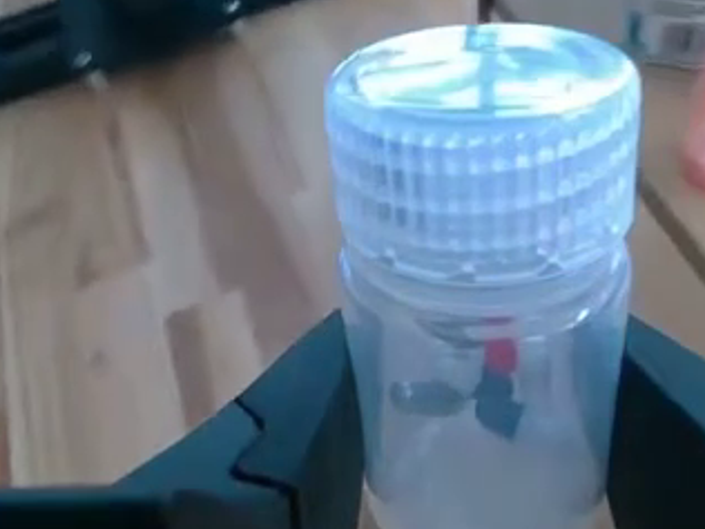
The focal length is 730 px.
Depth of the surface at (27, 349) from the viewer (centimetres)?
40.8

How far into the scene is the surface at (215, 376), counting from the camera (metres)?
0.378

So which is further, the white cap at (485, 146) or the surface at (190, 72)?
surface at (190, 72)

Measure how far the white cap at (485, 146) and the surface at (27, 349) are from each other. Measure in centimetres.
39.1

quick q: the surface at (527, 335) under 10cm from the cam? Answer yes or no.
yes

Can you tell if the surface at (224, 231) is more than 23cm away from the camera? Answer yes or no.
yes

